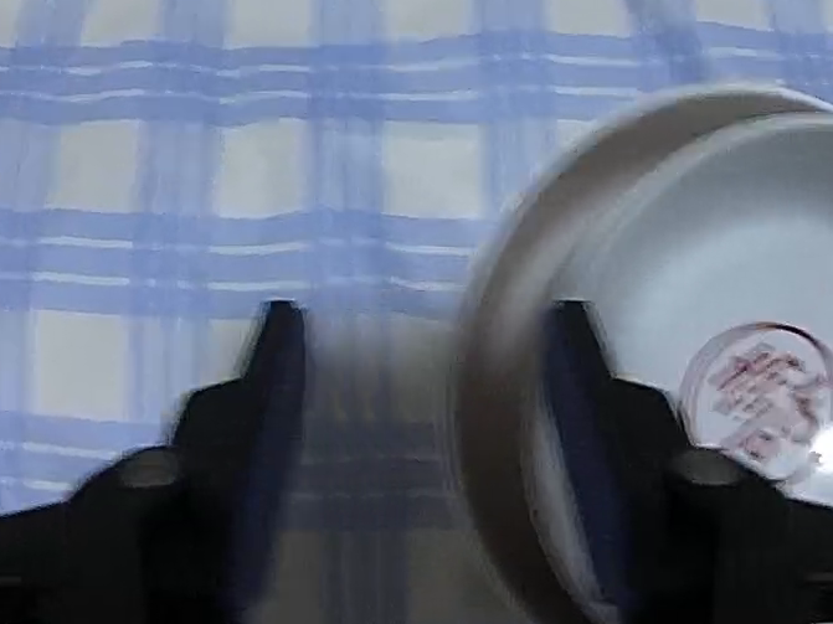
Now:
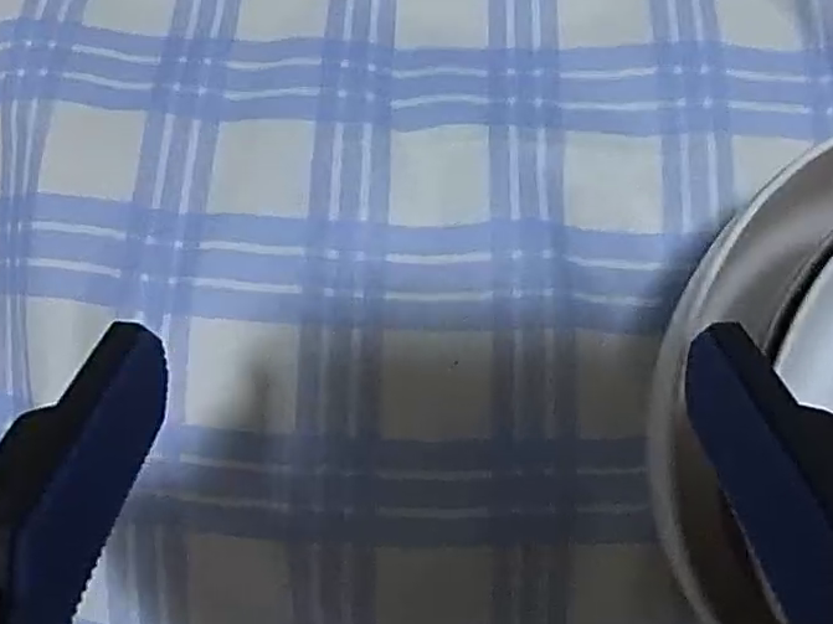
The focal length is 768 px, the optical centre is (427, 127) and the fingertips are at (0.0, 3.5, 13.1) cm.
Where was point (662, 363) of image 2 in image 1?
[479, 346]
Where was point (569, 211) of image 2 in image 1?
[388, 199]
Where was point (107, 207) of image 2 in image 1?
out of view
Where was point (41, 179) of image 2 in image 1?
out of view
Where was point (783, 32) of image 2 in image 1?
[612, 17]
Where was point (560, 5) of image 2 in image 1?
[385, 0]
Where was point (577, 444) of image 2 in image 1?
[401, 429]
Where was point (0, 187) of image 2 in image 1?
out of view
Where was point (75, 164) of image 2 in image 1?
out of view
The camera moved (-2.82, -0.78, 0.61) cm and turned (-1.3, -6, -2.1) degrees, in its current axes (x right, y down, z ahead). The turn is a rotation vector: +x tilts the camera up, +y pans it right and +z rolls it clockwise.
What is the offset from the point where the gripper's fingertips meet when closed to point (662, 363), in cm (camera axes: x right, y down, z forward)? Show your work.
In image 1: (479, 346)
Lens distortion: too large to triangulate
Depth by eye ≈ 14.5 cm
Right of the camera ≈ 4.8 cm
Down from the camera ≈ 4.8 cm
Offset = (right, down, depth) - fingertips = (4.8, 4.8, 14.5) - (0.0, 3.5, 13.1) = (4.8, 1.3, 1.4) cm
Between the fingers? maybe
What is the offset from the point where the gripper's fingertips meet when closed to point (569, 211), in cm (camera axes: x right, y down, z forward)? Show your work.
In image 1: (388, 199)
Lens distortion: small
With the camera's turn undone = (388, 199) rotated by (1.3, 6, 2.1) degrees = (466, 181)
Disparity in x = 466 - 569 = -103 px
Pixels from centre = 466 - 427 = 39 px
Depth = (focal length * move right - pixels from centre * move ahead) / disparity = (768 * (-2.82) - 39 * 0.61) / (-103) = (-2165.76 - 23.79) / (-103) = -2189.55 / (-103) = 21.3 cm
Right of the camera = (x - centre x) * depth / focal length = (569 - 427) * 21.3 / 768 = 3.9 cm
Down from the camera = (y - centre y) * depth / focal length = (211 - 127) * 21.3 / 768 = 2.3 cm
Offset = (right, down, depth) - fingertips = (3.9, 2.3, 21.3) - (0.0, 3.5, 13.1) = (3.9, -1.2, 8.2) cm
Between the fingers? no
